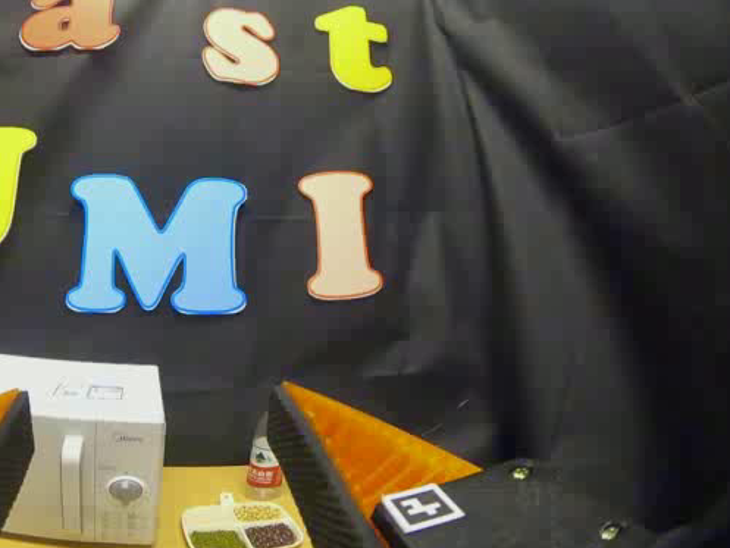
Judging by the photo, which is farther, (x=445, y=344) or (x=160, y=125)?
(x=445, y=344)

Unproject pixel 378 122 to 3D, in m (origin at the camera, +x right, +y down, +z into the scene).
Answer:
(0.049, -0.387, 1.056)

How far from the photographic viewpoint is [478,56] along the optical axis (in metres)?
1.025

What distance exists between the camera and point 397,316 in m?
1.043

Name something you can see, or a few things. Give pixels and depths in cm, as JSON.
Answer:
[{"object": "microwave", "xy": [66, 445], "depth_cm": 42.0}]

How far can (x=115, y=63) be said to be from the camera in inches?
30.80

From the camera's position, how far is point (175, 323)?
0.835 meters

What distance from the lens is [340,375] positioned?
98.3 centimetres

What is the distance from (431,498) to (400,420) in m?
0.988

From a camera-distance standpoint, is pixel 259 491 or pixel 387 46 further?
pixel 387 46

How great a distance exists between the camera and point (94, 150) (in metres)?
0.762

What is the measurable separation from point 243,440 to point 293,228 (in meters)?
0.498

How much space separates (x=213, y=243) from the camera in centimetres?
87.4

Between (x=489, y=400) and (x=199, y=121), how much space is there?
0.934 metres

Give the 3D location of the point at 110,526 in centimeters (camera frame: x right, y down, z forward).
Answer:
(-25.7, 37.4, 45.0)

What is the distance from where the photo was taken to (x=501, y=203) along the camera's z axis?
3.281 ft

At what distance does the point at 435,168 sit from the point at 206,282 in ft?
1.963

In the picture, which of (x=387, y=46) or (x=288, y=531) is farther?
(x=387, y=46)
